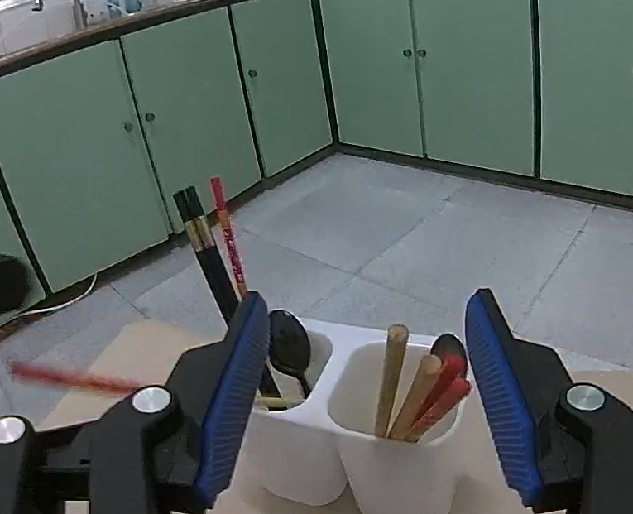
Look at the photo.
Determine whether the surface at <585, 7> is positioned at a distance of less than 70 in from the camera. Yes.
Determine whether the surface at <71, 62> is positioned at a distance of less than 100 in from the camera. Yes.
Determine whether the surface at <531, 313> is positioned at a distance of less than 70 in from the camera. Yes.
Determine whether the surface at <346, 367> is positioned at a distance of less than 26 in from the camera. Yes.
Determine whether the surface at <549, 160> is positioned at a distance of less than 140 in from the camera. Yes.
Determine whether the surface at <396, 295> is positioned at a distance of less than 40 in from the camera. No.
